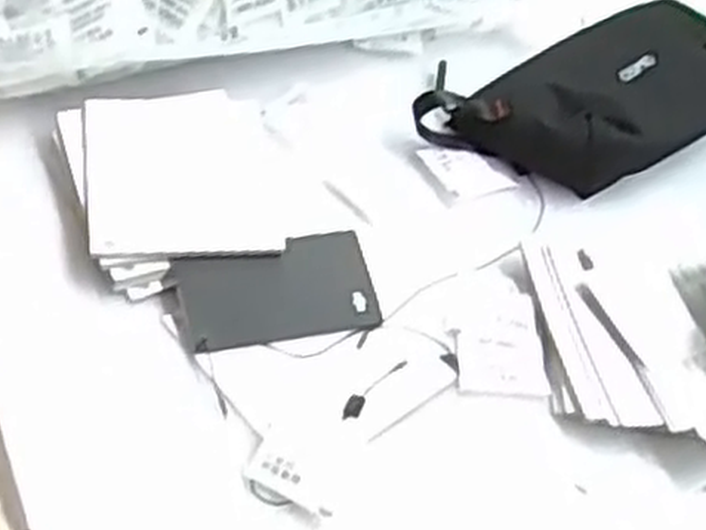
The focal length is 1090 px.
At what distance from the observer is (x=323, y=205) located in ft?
1.86

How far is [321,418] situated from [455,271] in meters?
0.12

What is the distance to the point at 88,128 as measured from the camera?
539mm

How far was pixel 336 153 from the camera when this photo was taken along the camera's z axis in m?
0.60

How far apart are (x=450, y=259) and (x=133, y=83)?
190 millimetres

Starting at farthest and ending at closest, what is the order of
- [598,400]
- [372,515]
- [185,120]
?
[185,120], [598,400], [372,515]

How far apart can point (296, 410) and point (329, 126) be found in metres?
0.19

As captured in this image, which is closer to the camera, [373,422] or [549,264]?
[373,422]

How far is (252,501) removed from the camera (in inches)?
17.66

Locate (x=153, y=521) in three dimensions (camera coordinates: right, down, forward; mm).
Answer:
(-79, 101, 433)

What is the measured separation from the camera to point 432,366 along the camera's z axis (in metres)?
0.51

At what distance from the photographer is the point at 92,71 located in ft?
1.82

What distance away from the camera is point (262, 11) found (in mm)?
588

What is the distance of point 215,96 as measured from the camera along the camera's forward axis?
0.58 m

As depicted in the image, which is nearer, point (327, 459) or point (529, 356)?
point (327, 459)

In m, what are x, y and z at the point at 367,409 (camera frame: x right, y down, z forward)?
(0.006, 0.062, 0.486)

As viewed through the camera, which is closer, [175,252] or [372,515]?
[372,515]

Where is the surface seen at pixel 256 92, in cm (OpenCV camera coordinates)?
(-5.2, -9.5, 59.4)

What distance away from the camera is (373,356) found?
509 millimetres

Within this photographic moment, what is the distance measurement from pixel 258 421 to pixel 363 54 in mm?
250

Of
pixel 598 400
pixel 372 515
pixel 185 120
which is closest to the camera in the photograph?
pixel 372 515

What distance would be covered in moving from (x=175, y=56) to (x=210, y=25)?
2.6 centimetres

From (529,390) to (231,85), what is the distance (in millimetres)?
224
